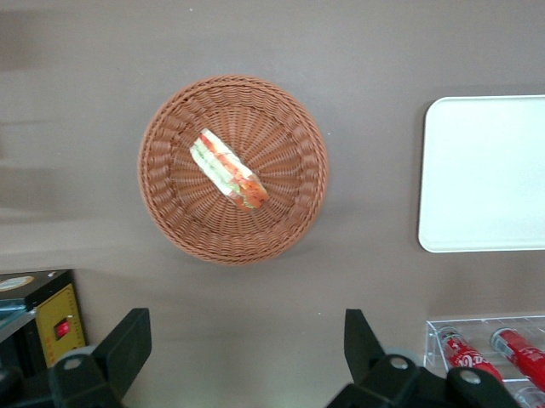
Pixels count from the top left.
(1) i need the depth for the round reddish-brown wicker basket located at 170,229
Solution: Close to 52.4 cm.
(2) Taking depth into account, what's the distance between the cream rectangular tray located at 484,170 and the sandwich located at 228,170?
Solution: It comes to 43.8 cm.
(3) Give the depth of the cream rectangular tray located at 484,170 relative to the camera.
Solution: 56.2 cm.
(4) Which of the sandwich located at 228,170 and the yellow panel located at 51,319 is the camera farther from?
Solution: The yellow panel is the more distant one.
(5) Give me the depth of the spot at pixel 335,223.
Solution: The camera is 57.9 cm from the spot at pixel 335,223.
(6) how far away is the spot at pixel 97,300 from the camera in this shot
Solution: I'd estimate 60.6 cm.
